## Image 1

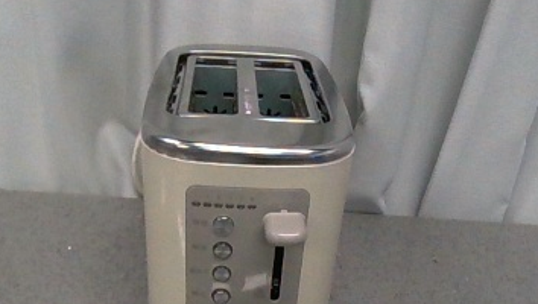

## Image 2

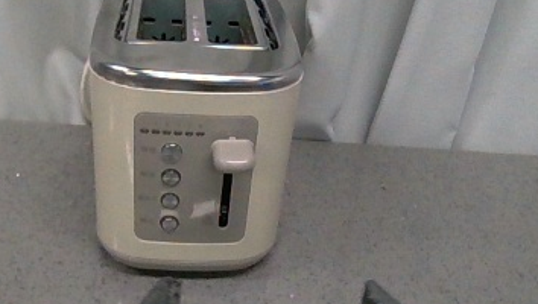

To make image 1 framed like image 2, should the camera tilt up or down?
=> Down
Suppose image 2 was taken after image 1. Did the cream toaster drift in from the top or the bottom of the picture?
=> The bottom
